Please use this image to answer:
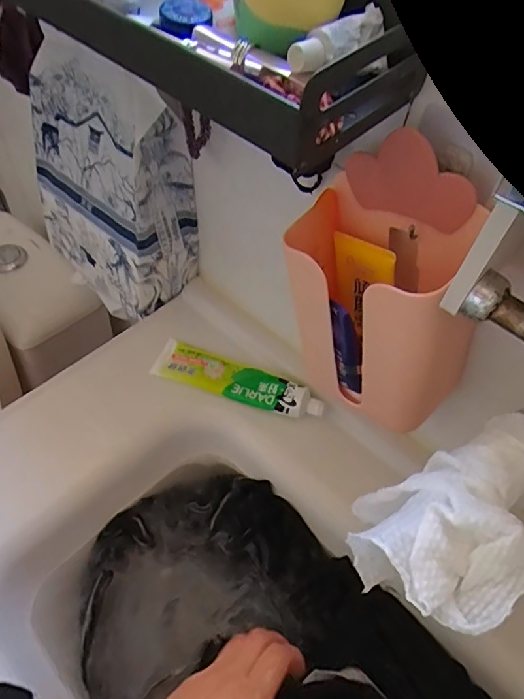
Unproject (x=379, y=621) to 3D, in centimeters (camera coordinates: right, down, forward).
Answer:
(11.6, 26.9, 48.1)

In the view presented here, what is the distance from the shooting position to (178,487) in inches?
22.32

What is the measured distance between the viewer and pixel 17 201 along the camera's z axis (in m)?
1.121

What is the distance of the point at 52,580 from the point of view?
47.8 cm

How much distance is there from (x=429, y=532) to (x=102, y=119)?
0.511 m

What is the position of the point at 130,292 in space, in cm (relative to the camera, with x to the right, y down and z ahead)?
(-16.5, -7.1, 61.0)

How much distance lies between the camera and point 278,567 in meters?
0.513

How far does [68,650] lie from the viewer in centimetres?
45.4

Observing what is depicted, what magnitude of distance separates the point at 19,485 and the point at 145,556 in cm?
14.9

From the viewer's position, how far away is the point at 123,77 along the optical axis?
497 millimetres

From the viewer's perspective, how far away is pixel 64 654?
1.480 ft

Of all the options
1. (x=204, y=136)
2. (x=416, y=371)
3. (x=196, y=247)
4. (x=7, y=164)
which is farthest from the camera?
(x=7, y=164)

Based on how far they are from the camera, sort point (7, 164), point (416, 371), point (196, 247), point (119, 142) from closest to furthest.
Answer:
point (416, 371)
point (119, 142)
point (196, 247)
point (7, 164)

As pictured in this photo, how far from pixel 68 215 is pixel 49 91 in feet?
0.455

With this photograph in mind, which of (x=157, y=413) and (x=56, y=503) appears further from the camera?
(x=157, y=413)

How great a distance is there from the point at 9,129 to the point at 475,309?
942 mm

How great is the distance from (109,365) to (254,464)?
20.9 cm

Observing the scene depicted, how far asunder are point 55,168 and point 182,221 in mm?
171

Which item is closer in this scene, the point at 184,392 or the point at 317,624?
the point at 317,624

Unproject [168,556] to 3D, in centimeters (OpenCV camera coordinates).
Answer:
(-9.7, 21.7, 50.8)

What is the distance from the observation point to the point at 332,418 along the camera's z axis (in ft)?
1.799

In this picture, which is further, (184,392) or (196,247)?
(196,247)

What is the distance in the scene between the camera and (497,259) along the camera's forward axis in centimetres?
33.1
